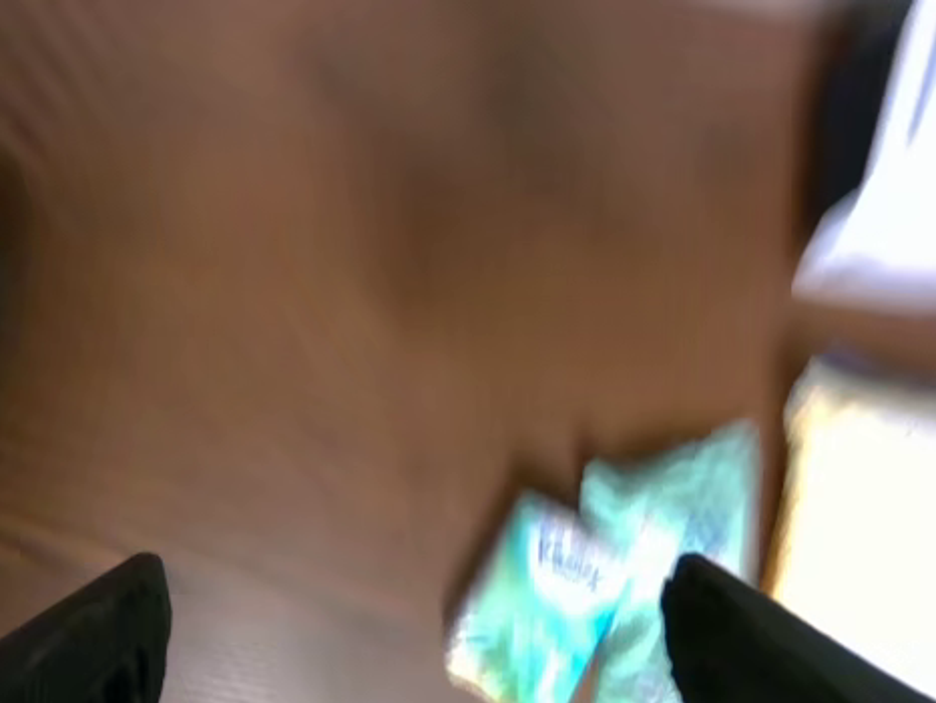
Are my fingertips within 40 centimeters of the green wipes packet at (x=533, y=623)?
Yes.
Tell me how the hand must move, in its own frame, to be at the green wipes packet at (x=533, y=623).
Right by 4.8 centimeters / down by 13.1 centimeters / forward by 11.3 centimeters.
